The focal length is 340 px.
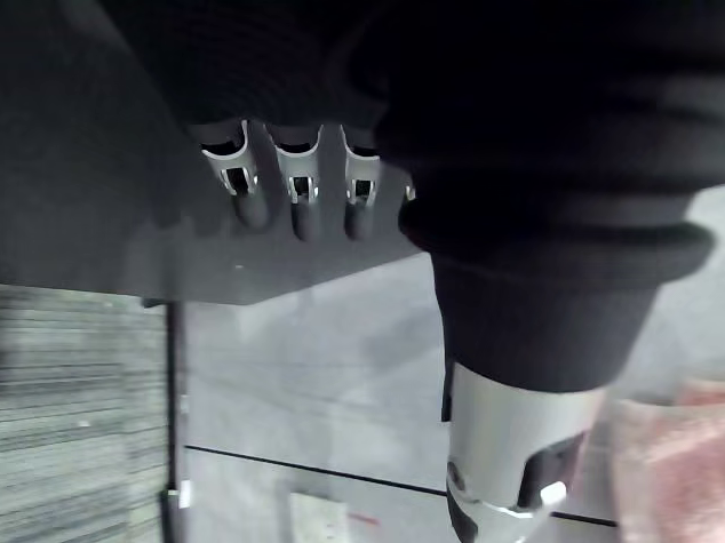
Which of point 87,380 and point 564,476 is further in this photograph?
point 87,380

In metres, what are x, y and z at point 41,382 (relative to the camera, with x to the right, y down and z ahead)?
(-0.478, 0.166, 0.523)

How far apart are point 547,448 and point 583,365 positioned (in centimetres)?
2.7

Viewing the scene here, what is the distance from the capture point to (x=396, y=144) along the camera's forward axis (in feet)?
0.204

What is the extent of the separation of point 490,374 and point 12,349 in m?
0.694

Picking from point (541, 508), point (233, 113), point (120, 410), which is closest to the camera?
point (233, 113)

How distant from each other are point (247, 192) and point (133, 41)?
8.9 cm

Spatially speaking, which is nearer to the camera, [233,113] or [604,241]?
[604,241]

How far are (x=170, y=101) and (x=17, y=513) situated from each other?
0.695 metres

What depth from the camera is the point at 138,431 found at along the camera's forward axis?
0.600 m

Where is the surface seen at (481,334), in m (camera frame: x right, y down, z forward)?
(0.023, 0.012, 0.064)

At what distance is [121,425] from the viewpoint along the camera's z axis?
58.7cm

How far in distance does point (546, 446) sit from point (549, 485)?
21 millimetres

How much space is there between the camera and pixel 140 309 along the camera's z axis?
2.126 feet

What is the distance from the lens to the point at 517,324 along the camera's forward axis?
0.060 meters

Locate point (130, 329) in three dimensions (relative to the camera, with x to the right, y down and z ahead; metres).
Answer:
(-0.412, 0.105, 0.629)

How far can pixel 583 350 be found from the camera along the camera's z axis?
5.9 cm

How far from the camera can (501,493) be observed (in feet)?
0.296

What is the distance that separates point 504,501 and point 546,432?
0.035 metres

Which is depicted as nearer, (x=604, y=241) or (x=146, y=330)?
(x=604, y=241)

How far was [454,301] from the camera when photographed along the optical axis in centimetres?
6.7

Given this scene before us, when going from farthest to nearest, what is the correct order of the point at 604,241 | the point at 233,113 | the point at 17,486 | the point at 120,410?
the point at 120,410, the point at 17,486, the point at 233,113, the point at 604,241

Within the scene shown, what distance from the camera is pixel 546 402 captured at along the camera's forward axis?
0.219 ft
